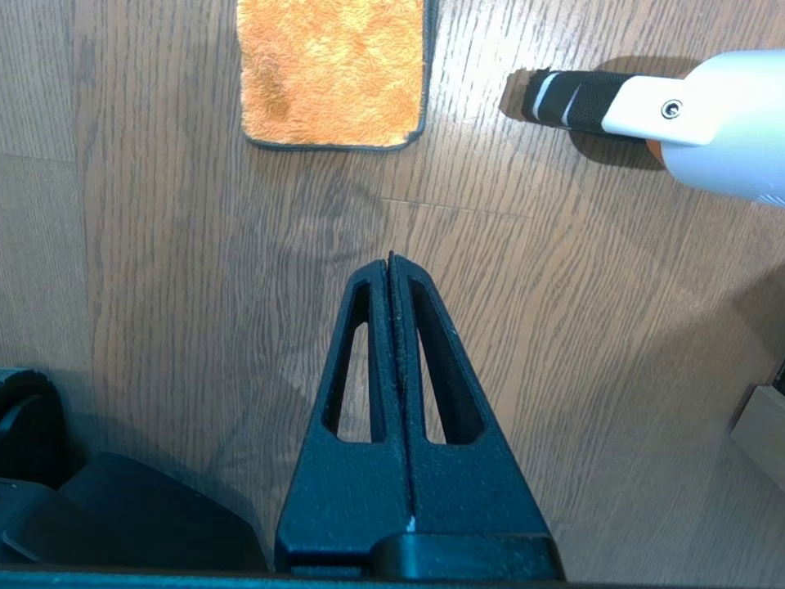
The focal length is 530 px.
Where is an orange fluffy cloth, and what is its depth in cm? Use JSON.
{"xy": [334, 51], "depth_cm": 38.6}
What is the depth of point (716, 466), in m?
0.514
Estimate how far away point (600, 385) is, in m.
0.485
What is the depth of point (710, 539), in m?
0.547
